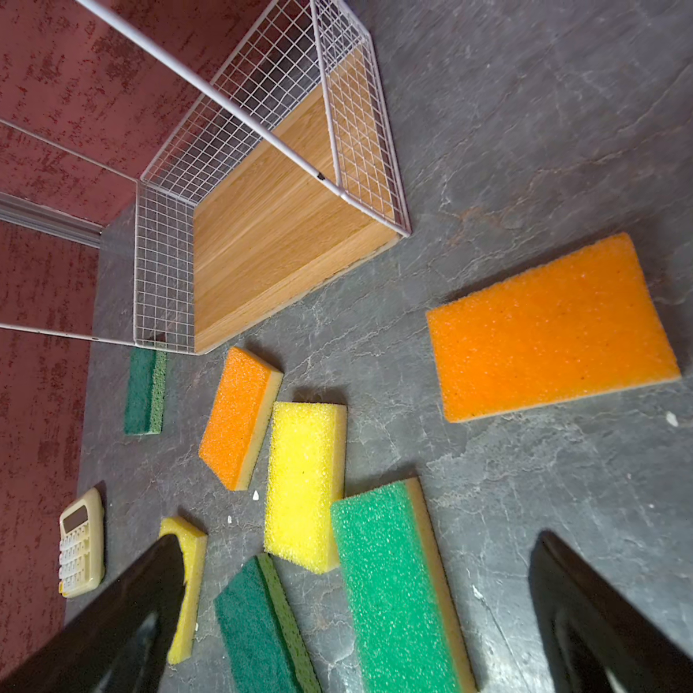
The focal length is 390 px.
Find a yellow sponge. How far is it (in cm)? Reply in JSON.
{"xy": [309, 427], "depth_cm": 31.1}
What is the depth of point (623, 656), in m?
0.06
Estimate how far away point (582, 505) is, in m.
0.20
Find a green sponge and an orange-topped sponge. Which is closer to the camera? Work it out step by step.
Green sponge: at (271, 662), depth ~ 30.2 cm
Orange-topped sponge: at (559, 335), depth ~ 20.5 cm
Compare the depths: 20.5 < 30.2
Answer: orange-topped sponge
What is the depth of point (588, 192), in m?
0.22
